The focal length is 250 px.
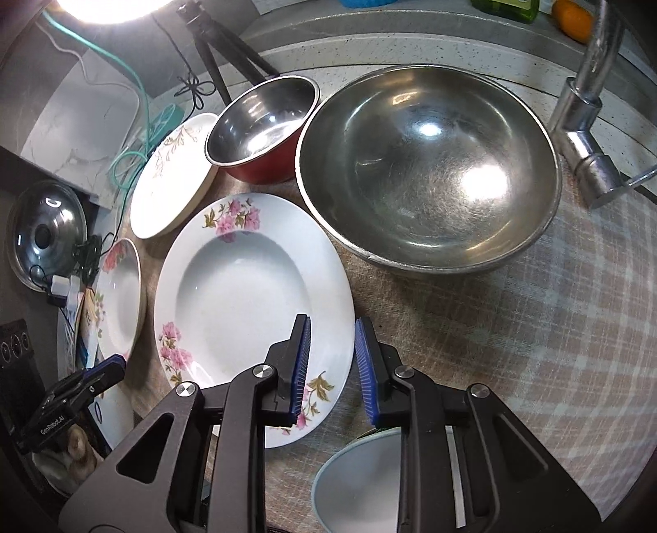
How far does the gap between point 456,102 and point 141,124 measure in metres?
0.696

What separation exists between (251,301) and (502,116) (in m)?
0.227

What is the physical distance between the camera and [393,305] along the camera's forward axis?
16.3 centimetres

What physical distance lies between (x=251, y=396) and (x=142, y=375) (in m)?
0.307

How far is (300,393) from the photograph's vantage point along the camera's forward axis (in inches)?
2.97

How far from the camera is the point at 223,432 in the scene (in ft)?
0.161

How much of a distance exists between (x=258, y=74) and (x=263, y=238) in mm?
236

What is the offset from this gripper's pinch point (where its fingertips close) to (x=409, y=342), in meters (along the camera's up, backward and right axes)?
(-0.018, -0.025, 0.051)

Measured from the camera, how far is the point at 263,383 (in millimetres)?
72

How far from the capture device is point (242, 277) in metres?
0.207

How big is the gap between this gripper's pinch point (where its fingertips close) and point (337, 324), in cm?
1.8

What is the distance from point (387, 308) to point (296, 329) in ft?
0.253

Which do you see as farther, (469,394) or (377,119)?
(377,119)

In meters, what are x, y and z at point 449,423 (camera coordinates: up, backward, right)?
(-0.053, -0.062, 0.038)

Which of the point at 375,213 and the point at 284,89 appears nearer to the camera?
the point at 375,213

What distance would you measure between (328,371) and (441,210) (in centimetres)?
11.5

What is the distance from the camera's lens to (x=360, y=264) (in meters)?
0.177

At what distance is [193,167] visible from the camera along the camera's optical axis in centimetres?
28.2

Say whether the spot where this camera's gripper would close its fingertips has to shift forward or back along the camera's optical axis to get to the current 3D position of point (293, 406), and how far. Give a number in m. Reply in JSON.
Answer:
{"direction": "back", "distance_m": 0.061}

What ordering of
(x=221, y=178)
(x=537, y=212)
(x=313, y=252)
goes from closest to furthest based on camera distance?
(x=537, y=212) → (x=313, y=252) → (x=221, y=178)

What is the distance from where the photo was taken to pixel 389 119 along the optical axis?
146mm

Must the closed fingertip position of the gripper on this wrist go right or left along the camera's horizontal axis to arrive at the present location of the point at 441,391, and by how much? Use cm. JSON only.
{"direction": "right", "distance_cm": 3.7}

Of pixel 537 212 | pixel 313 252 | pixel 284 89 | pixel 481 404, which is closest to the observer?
pixel 481 404

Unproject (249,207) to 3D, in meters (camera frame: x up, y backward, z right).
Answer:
(0.040, -0.188, -0.062)

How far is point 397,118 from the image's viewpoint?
5.72 inches

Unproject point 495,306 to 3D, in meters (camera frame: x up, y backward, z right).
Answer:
(-0.031, -0.140, 0.110)

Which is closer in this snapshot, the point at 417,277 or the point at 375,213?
the point at 417,277
